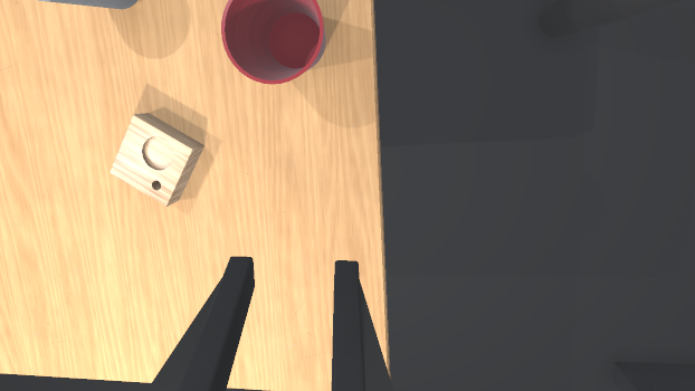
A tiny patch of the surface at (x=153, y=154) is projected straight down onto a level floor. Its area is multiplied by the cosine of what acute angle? 0 degrees
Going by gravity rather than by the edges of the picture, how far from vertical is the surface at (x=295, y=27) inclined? 90 degrees
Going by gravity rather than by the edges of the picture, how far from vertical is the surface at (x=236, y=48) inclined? 9 degrees
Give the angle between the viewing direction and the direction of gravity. 16 degrees
